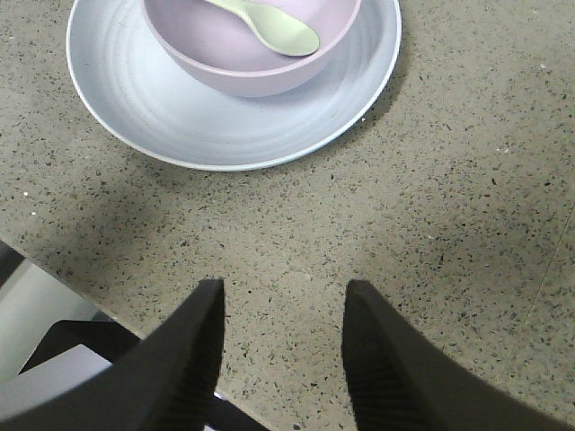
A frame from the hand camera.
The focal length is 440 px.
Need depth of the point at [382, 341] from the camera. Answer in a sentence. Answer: From where the picture was taken, the point at [382, 341] is about 86 millimetres away.
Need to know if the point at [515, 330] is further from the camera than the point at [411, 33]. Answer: no
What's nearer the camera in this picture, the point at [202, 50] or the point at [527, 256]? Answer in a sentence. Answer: Comparing the point at [202, 50] with the point at [527, 256], the nearer to the camera is the point at [527, 256].
